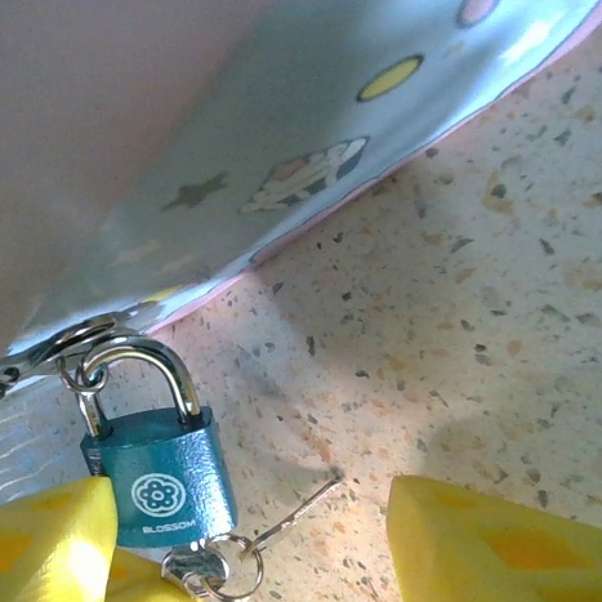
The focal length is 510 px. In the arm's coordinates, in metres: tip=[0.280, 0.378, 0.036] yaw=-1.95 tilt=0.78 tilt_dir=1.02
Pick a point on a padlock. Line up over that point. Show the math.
Padlock: at (155, 480)
Where the gripper would land: (327, 444)
Offset right in the image ~ -0.012 m
Offset up in the image ~ 0.004 m
Image right, in the arm's axes = (cos(yaw), sin(yaw)) = (cos(-1.95), sin(-1.95)) = (-0.370, -0.929)
Image up, in the arm's axes = (-sin(yaw), cos(yaw)) = (0.929, -0.370)
Move = offset right * image right + offset up * image up = -0.012 * (-0.370, -0.929) + 0.004 * (0.929, -0.370) = (0.008, 0.010) m
Target = tip + move = (0.280, 0.378) + (0.008, 0.010) = (0.288, 0.388) m
Length of the move = sqrt(0.008**2 + 0.010**2) = 0.013 m
Already lined up (within 0.02 m)? 0.013 < 0.02, so yes
